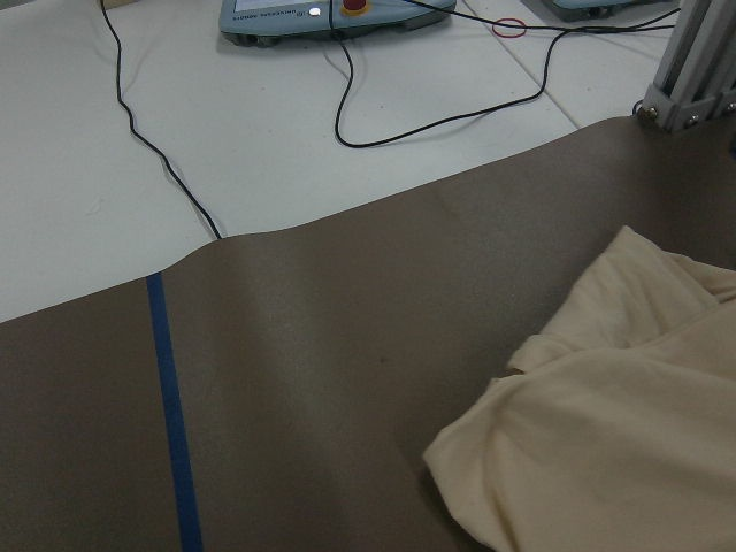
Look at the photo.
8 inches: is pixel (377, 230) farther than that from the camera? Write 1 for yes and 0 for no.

1

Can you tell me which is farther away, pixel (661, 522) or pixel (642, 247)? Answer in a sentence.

That's pixel (642, 247).

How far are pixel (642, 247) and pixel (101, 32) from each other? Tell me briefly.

Just about 29.3 inches.

